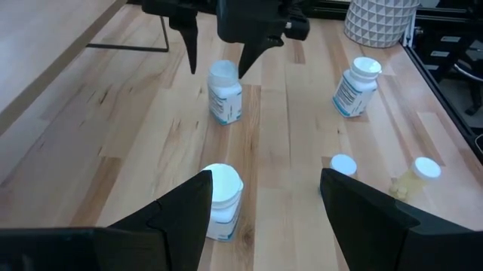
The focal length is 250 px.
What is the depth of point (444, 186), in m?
0.320
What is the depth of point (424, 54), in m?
0.682
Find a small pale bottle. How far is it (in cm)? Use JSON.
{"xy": [423, 173], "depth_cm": 25.9}
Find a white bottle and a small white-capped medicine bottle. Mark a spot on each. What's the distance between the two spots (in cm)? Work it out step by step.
White bottle: pixel (358, 85), depth: about 35.6 cm
Small white-capped medicine bottle: pixel (227, 181), depth: about 21.5 cm
Offset across the image: about 21.5 cm
Depth offset = 35.6 - 21.5 = 14.1 cm
Total distance = sqrt(offset across the image^2 + depth offset^2) = sqrt(21.5^2 + 14.1^2) = 25.7 cm
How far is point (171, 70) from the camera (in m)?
0.453
